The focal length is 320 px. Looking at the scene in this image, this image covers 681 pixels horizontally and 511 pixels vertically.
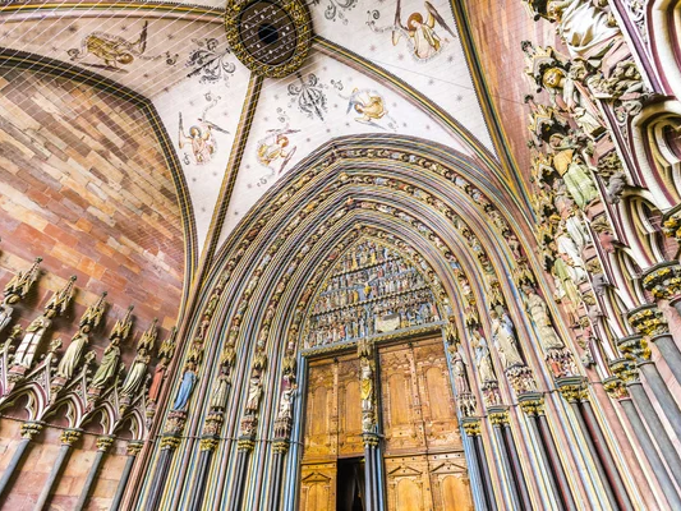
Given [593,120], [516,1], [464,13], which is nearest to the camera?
[593,120]

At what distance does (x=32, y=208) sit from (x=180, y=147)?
3027 millimetres

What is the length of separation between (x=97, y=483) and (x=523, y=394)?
21.4 ft

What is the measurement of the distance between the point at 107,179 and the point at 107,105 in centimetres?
147

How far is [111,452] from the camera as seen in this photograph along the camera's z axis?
5557mm

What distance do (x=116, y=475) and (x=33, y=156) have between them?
5.69 meters

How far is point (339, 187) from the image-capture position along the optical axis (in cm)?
801

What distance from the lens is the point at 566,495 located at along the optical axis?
3.38 m

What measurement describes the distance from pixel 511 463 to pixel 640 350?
2.59 m

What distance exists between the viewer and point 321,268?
320 inches

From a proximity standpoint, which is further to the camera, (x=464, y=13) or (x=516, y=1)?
(x=464, y=13)

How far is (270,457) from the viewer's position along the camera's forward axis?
19.0 ft

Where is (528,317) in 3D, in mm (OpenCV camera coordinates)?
(2658, 873, 4440)

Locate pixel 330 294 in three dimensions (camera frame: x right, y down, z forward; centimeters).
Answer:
(-23, 94, 778)

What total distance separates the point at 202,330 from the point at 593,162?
7313mm

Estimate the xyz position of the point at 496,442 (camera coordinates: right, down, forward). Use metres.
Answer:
(2.05, 2.45, 4.13)

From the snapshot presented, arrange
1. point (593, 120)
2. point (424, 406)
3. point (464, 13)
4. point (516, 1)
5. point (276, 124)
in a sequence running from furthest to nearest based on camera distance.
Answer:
point (276, 124)
point (424, 406)
point (464, 13)
point (516, 1)
point (593, 120)

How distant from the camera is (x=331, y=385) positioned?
6.66 metres

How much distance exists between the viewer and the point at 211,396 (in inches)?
251

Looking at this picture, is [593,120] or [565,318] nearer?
[593,120]

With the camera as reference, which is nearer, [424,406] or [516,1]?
[516,1]

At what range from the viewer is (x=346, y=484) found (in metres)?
6.16

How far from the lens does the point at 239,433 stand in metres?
5.95
